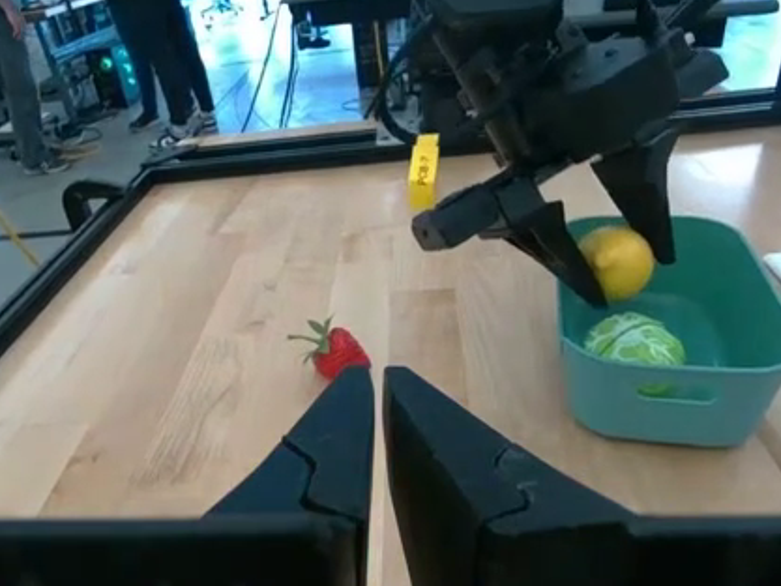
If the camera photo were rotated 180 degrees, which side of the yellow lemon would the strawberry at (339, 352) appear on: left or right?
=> right
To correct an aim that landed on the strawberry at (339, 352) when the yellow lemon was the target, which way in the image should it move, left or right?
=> right
